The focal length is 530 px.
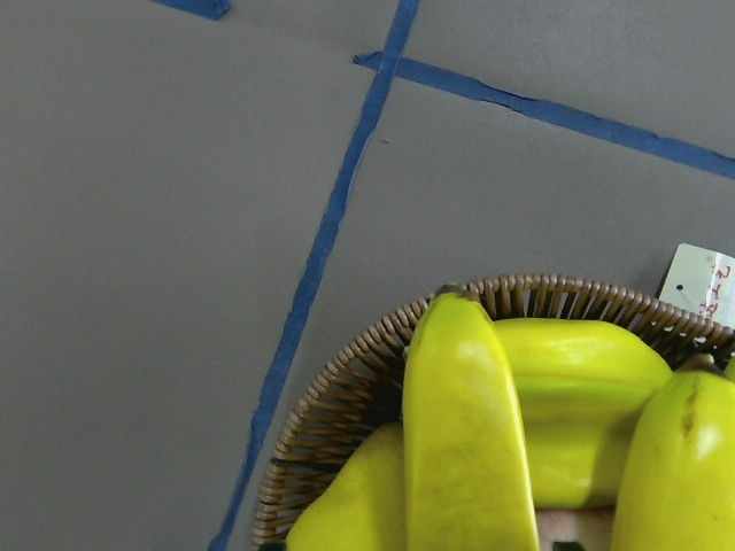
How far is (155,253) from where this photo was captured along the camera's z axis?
10.81 inches

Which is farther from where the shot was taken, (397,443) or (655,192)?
(655,192)

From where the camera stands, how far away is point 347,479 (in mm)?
213

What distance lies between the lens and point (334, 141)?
267 millimetres

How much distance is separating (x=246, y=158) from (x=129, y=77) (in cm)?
7.7

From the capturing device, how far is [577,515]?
186 mm

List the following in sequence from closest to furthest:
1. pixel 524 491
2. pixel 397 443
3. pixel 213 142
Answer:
1. pixel 524 491
2. pixel 397 443
3. pixel 213 142

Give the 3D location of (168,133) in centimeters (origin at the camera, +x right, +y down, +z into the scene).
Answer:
(-10.4, -7.3, 27.5)

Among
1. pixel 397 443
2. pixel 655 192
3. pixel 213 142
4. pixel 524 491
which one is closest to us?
pixel 524 491

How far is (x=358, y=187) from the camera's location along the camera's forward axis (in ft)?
0.872

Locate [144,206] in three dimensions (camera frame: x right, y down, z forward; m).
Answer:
(-0.117, -0.035, 0.276)

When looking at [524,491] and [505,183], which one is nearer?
[524,491]

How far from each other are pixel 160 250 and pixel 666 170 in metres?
0.253

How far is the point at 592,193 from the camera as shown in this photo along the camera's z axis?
0.838 ft

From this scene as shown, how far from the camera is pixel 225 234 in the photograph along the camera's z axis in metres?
0.271

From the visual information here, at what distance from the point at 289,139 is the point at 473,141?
9.2cm

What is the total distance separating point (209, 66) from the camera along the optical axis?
27.4cm

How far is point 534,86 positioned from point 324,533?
0.220 metres

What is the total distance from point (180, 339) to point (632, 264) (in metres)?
0.226

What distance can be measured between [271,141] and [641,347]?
7.59 inches

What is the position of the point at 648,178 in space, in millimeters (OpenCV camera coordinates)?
(133, -45, 253)

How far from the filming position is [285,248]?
26.8 centimetres
